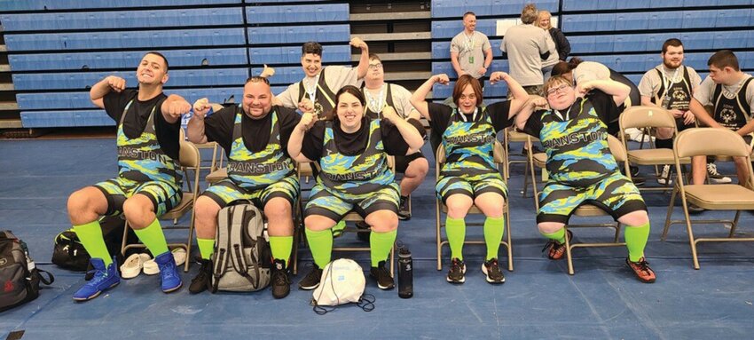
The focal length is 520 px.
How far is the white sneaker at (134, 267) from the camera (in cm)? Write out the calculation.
Edge pixels: (144, 253), (123, 278)
Actual size across the line of sight: about 21.8 cm
Size in pixels = sqrt((144 - 123)^2 + (278 - 253)^2) = 33 px
Depth = focal length * actual size / size in pixels = 520 * 21.8 / 33 = 343.5 cm
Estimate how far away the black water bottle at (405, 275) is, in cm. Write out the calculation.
Edge pixels: (404, 245), (406, 298)
Actual size across the line of sight: about 30.8 cm
Size in pixels = sqrt((406 - 404)^2 + (298 - 245)^2) = 53 px
Depth = focal length * actual size / size in pixels = 520 * 30.8 / 53 = 302.2 cm
